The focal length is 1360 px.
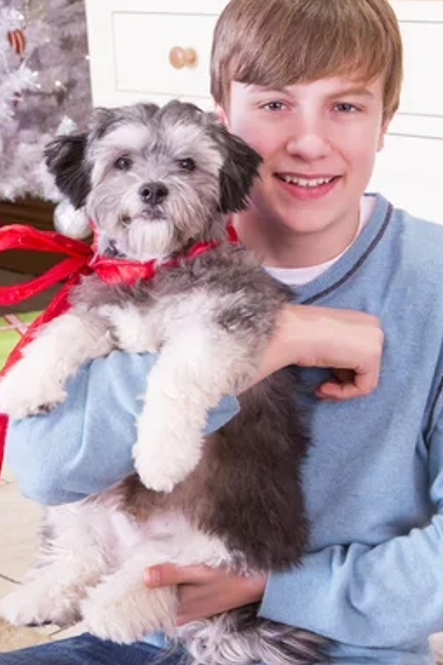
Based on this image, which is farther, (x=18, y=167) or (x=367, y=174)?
(x=18, y=167)

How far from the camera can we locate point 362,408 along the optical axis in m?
1.46

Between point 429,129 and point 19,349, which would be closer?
point 19,349

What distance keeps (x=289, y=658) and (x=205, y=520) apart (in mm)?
166

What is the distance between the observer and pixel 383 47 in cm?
146

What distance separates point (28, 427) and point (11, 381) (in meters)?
0.05

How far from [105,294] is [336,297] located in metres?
0.26

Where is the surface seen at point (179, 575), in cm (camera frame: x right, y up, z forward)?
(-4, -25, 142)

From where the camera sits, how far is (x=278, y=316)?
4.49 ft

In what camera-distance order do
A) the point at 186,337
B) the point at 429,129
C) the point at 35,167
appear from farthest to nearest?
1. the point at 35,167
2. the point at 429,129
3. the point at 186,337

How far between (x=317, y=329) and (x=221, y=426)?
138mm

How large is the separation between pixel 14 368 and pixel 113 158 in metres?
0.24

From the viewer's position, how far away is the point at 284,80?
4.71ft

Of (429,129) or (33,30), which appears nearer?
(429,129)

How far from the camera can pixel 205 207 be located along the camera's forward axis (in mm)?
1371

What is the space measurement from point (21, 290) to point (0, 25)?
2226 millimetres

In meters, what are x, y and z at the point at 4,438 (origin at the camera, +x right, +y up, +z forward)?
(-0.25, -0.12, 1.57)

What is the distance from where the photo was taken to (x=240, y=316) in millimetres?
1344

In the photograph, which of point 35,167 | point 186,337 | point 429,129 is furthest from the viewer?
point 35,167

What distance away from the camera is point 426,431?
147 centimetres

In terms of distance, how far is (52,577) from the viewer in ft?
4.97

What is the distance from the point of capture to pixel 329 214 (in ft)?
4.81

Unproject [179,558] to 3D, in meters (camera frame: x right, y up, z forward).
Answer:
(-0.04, -0.24, 1.45)
